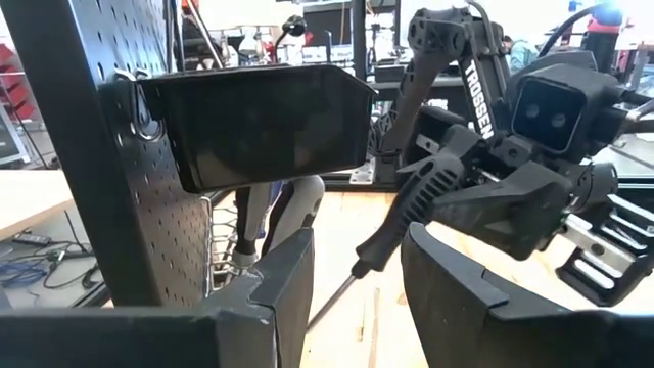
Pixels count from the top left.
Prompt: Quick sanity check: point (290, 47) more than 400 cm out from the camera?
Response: no

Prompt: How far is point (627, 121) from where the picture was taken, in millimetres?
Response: 201 mm

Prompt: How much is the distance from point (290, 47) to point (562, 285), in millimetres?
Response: 2042 mm

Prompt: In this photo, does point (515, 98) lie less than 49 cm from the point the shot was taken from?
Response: yes

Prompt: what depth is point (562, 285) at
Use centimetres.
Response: 43.5 cm

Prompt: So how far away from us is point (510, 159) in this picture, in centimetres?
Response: 23.0 cm

